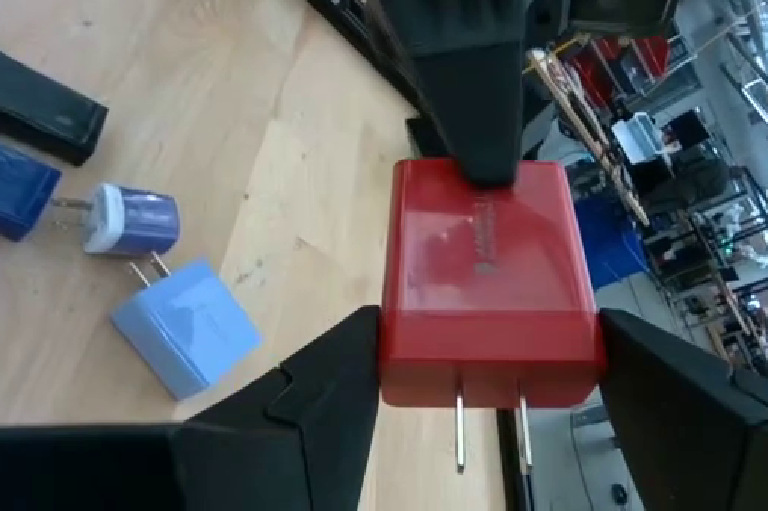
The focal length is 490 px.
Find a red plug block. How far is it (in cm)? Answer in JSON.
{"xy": [489, 331], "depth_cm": 9.4}
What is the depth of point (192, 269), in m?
0.247
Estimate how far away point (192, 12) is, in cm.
37.1
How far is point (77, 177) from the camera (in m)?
0.247
